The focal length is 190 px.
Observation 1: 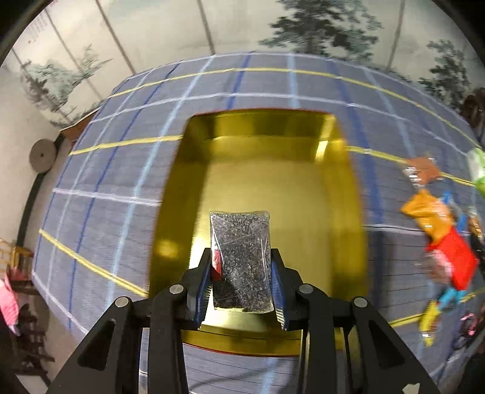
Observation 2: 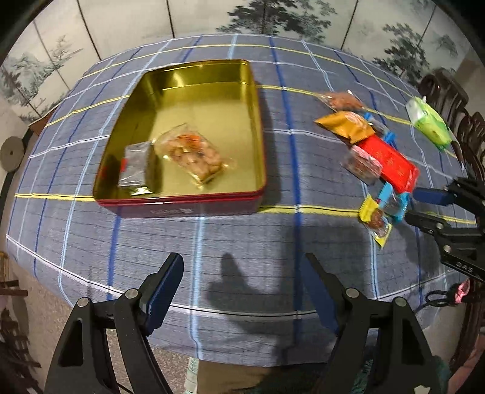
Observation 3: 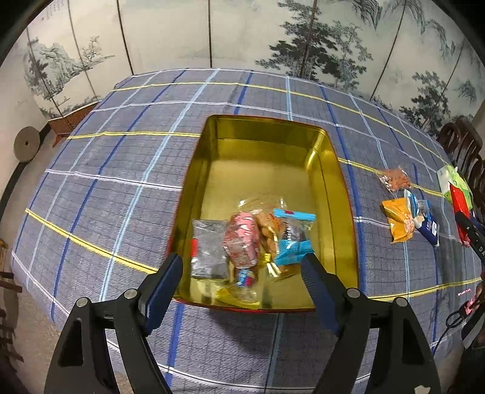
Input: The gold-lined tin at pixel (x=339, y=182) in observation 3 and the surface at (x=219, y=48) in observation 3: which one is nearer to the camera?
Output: the gold-lined tin at pixel (x=339, y=182) in observation 3
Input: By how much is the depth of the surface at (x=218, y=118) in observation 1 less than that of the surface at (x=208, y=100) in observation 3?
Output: 139 millimeters
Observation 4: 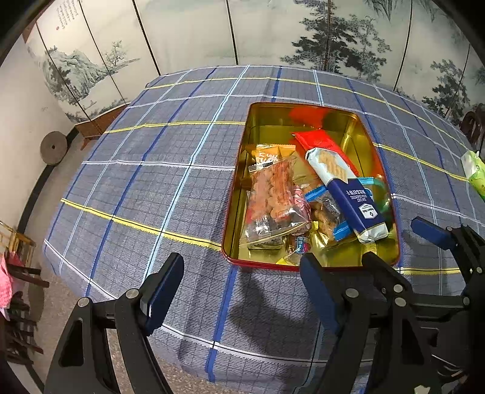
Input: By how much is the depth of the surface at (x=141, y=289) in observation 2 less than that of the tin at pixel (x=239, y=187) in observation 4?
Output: 123 millimeters
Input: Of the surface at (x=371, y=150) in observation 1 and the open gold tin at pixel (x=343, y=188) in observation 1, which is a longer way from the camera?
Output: the surface at (x=371, y=150) in observation 1
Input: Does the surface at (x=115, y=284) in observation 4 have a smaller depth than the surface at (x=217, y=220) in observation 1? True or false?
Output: false
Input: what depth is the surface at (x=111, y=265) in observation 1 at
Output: 193 millimeters
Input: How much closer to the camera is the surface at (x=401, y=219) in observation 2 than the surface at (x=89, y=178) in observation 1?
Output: 71 millimeters
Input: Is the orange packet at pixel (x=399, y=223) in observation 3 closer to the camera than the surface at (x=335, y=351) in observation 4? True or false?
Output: false
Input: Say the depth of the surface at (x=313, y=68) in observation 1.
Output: 309 millimeters
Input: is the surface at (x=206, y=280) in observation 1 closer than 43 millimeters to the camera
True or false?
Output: false
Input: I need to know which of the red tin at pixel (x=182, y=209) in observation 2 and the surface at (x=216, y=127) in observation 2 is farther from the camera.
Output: the surface at (x=216, y=127) in observation 2
